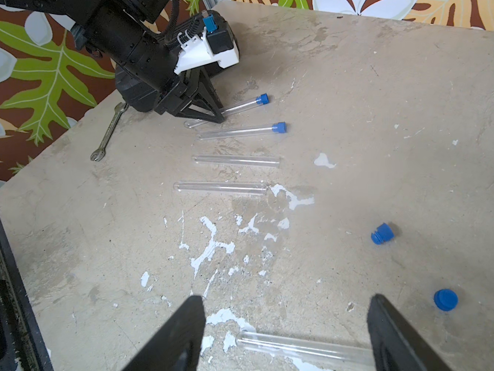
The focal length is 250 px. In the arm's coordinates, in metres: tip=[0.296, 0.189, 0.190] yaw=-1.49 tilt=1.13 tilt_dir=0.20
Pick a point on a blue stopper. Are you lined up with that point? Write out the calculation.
Blue stopper: pixel (446, 297)
Where the gripper would land, going straight down: (330, 345)
Gap right in the picture ≈ 0.105 m
Gap up in the picture ≈ 0.032 m
Picture right, in the arm's axes = (cos(yaw), sin(yaw)) = (cos(-1.49), sin(-1.49)) = (0.081, -0.997)
Picture up, in the arm's axes = (-sin(yaw), cos(yaw)) = (0.997, 0.081)
Move = gap right × picture right + gap up × picture up = 0.105 × (0.081, -0.997) + 0.032 × (0.997, 0.081) = (0.040, -0.102) m
Target = tip + move = (0.296, 0.189) + (0.040, -0.102) = (0.336, 0.087) m
Distance to move = √(0.040² + (-0.102)²) = 0.110 m
Lined up (within 0.02 m)? 0.110 ≥ 0.02, so no
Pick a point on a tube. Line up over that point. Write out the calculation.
Tube: pixel (245, 160)
Where the gripper would land, going straight down: (330, 345)
Gap right in the picture ≈ -0.105 m
Gap up in the picture ≈ 0.215 m
Picture right, in the arm's axes = (cos(yaw), sin(yaw)) = (cos(-1.49), sin(-1.49)) = (0.081, -0.997)
Picture up, in the arm's axes = (-sin(yaw), cos(yaw)) = (0.997, 0.081)
Move = gap right × picture right + gap up × picture up = -0.105 × (0.081, -0.997) + 0.215 × (0.997, 0.081) = (0.206, 0.122) m
Target = tip + move = (0.296, 0.189) + (0.206, 0.122) = (0.502, 0.311) m
Distance to move = √(0.206² + 0.122²) = 0.239 m
Lined up before moving (within 0.02 m)? 0.239 ≥ 0.02, so no
